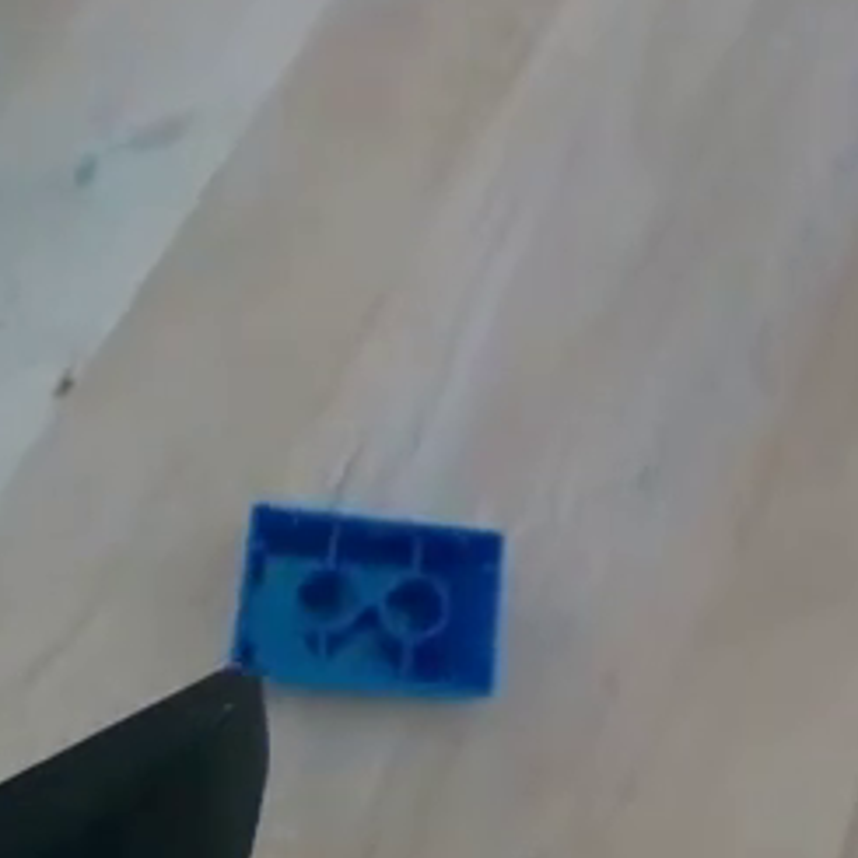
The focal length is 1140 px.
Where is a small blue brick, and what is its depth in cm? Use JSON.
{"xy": [369, 593], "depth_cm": 21.3}
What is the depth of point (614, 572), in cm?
24.5
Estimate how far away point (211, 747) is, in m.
0.09
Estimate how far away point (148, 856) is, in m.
0.08
